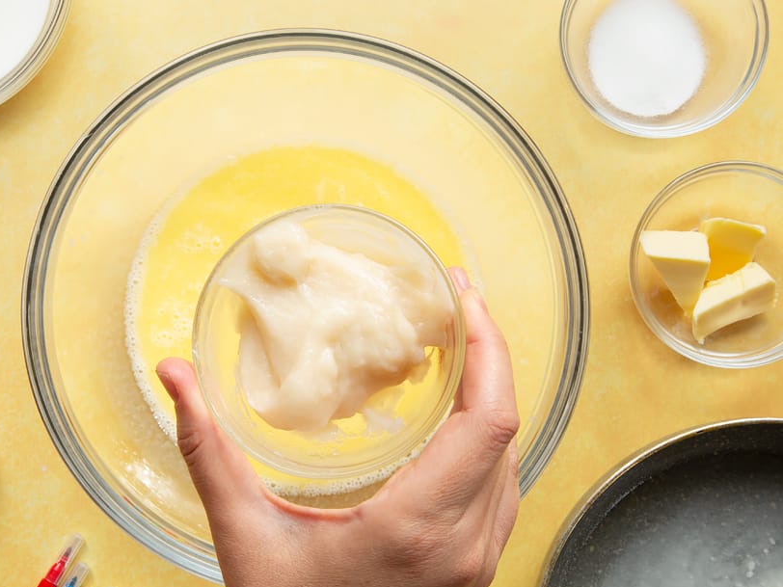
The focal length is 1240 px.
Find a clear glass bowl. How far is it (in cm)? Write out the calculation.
Position in the image: (228, 130)
Edges: (23, 331), (540, 153)
Apparent span = sqrt((540 - 23)^2 + (331 - 153)^2) = 547 px
Actual span: about 22.3 cm
Depth = focal length * actual span / apparent span = 1240 * 22.3 / 547 = 50.6 cm
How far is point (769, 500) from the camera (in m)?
0.533
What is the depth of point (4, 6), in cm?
54.4
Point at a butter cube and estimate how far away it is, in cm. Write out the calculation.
Position in the image: (679, 262)
Edges: (661, 230), (698, 297)
Apparent span = sqrt((698 - 661)^2 + (297 - 230)^2) = 77 px
Actual span: about 3.2 cm
Depth = focal length * actual span / apparent span = 1240 * 3.2 / 77 = 51.5 cm
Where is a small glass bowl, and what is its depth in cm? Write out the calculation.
Position in the image: (353, 434)
Edges: (328, 482), (332, 204)
Apparent span = sqrt((332 - 328)^2 + (482 - 204)^2) = 278 px
Actual span: about 10.5 cm
Depth = focal length * actual span / apparent span = 1240 * 10.5 / 278 = 46.8 cm
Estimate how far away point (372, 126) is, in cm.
51.3
